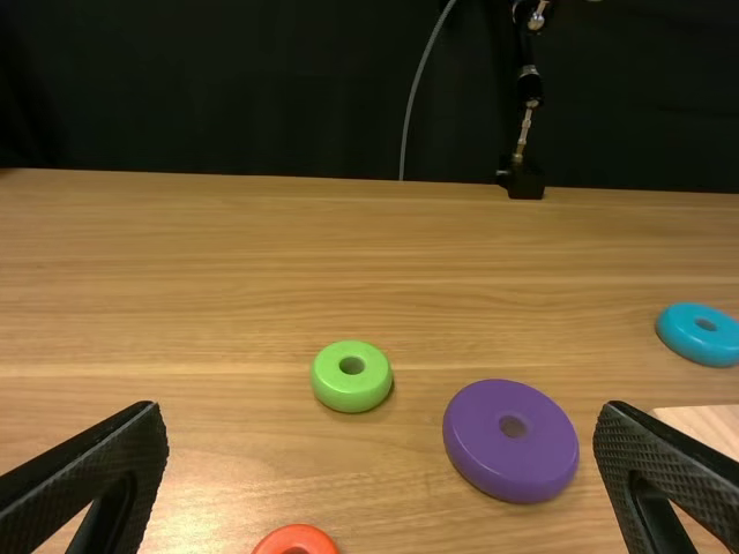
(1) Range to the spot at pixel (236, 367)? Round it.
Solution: ~31 centimetres
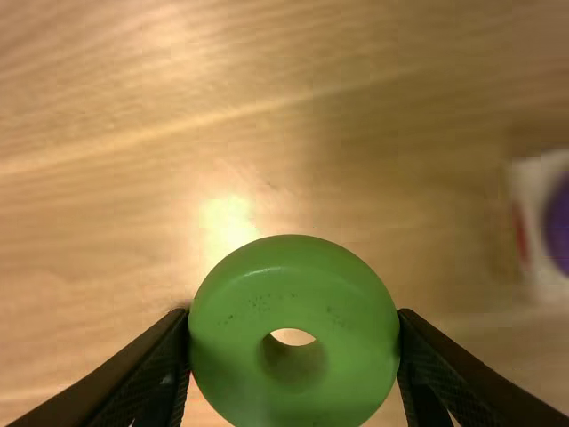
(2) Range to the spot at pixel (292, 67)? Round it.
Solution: ~20 centimetres
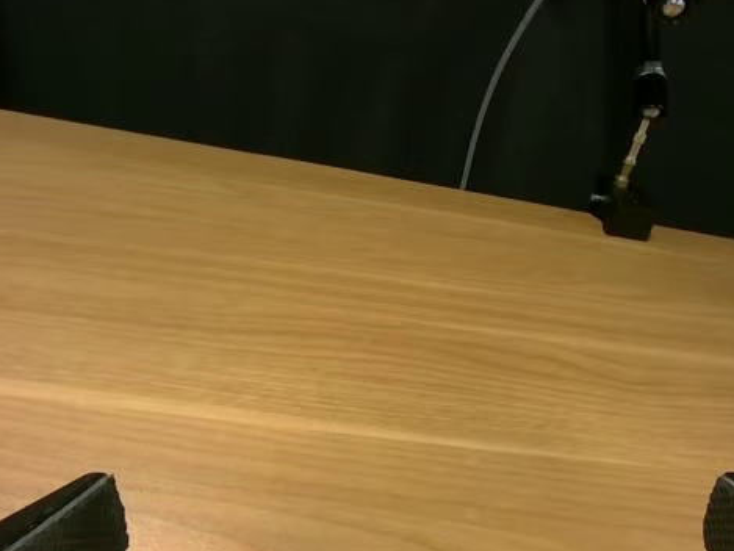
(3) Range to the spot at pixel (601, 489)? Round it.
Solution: ~30 centimetres
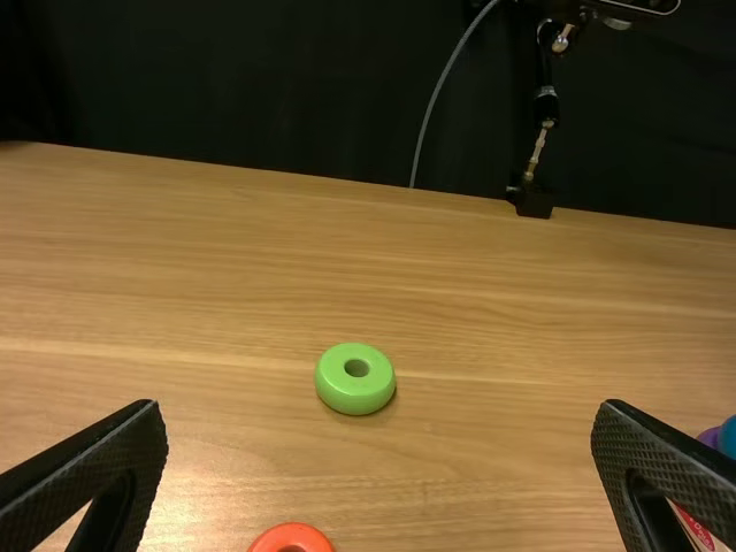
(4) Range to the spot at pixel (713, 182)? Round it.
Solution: ~73 centimetres
